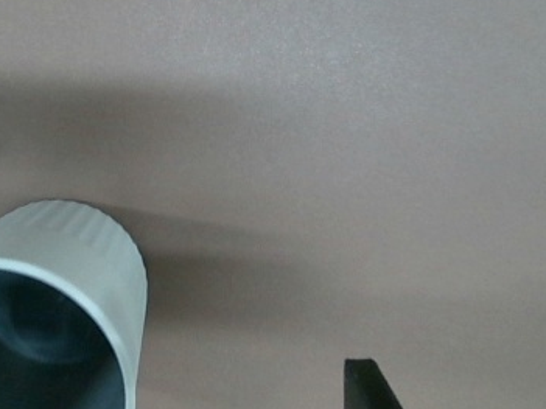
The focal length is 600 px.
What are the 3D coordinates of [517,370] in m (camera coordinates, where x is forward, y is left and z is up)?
(0.283, -0.106, -0.072)

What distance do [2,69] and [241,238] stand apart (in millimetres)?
119

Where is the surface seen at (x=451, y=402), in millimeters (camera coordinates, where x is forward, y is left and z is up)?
(282, -78, -86)

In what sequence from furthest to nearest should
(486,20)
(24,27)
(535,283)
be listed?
(535,283) → (486,20) → (24,27)

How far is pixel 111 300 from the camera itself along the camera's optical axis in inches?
6.85

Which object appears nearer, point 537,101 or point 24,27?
point 24,27

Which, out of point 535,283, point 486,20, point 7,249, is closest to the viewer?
point 7,249

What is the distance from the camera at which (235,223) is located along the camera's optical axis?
25.2 centimetres

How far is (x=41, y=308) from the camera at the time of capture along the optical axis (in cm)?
24.4

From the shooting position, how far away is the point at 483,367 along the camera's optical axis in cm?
28.0

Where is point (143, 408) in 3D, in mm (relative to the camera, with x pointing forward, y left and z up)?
(266, 57, -89)

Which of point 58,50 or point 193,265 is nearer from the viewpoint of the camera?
point 58,50

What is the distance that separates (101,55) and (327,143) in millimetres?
98

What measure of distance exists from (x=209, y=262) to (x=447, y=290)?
103 millimetres

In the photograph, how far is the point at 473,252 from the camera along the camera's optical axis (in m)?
0.268

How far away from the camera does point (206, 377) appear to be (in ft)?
0.872

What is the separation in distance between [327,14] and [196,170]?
0.081 metres

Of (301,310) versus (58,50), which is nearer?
(58,50)

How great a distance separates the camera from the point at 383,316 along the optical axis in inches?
10.60

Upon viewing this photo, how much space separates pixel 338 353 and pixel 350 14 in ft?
0.470

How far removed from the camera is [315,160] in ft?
0.821

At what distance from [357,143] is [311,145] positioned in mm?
19

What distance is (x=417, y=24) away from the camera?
9.56 inches
